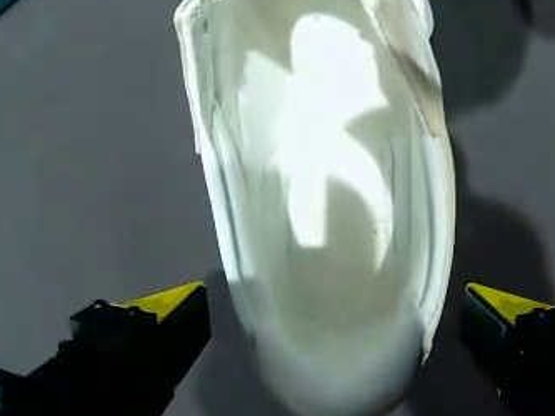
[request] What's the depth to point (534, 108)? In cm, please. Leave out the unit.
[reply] 16.1
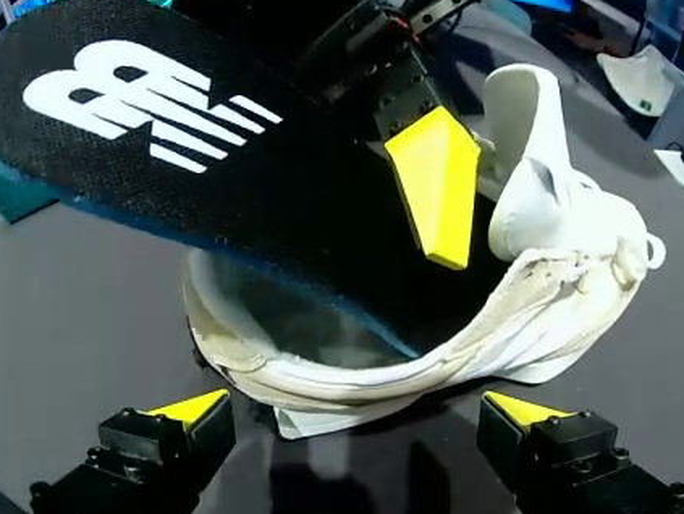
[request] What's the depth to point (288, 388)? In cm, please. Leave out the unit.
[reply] 11.4
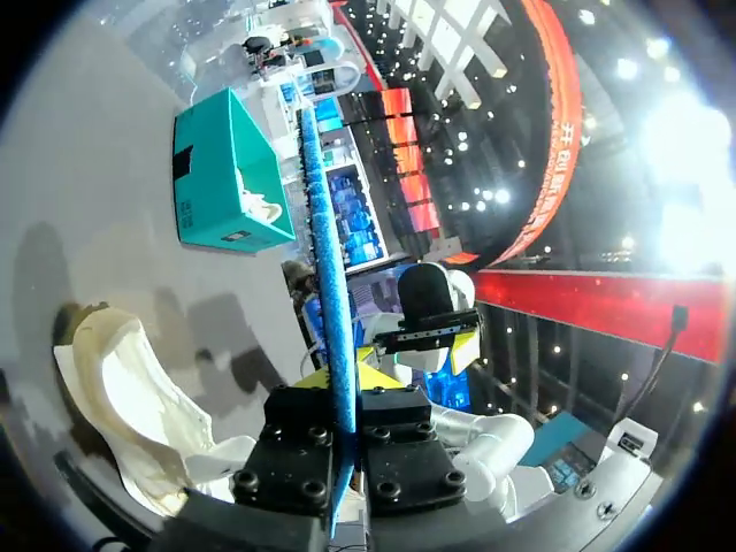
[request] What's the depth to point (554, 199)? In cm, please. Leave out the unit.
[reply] 311.1
